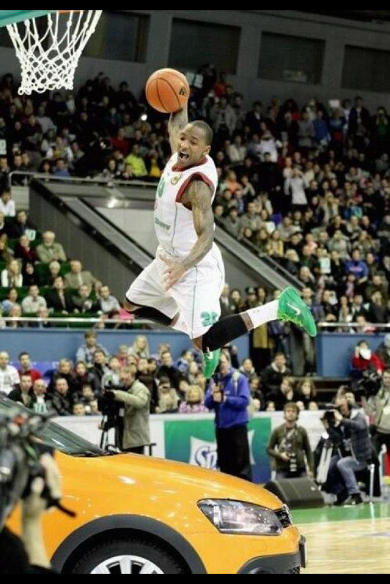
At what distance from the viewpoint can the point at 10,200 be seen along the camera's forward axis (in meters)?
22.2

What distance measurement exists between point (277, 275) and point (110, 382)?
8323 mm

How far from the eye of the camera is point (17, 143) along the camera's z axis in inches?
971

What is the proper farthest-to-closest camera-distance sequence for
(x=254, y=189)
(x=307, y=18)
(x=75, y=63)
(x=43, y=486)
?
(x=307, y=18), (x=254, y=189), (x=75, y=63), (x=43, y=486)

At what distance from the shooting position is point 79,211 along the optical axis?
24.7 meters

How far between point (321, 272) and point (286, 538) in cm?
1848

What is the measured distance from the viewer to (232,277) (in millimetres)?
25547

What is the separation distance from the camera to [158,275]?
8922 millimetres

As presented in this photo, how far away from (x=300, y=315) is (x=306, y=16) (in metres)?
26.6

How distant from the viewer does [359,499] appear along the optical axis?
18.0m

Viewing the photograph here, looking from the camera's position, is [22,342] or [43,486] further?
[22,342]

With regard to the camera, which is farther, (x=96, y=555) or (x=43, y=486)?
(x=96, y=555)

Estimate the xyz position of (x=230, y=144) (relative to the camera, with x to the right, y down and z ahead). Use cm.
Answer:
(84, -349, 2919)

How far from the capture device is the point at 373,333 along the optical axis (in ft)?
80.8

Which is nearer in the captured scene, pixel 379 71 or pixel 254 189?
pixel 254 189

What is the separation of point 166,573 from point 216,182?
297 cm

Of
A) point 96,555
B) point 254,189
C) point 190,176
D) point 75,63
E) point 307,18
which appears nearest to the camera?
point 96,555

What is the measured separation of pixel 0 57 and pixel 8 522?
1772 cm

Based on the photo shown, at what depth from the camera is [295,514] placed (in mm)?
16094

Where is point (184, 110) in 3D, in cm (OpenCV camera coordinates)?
(-8, -130, 884)

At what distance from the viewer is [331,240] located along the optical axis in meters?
27.1

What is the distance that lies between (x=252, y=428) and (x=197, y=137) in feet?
36.3

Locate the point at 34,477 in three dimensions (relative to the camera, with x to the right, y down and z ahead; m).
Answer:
(-0.57, 0.66, 4.38)
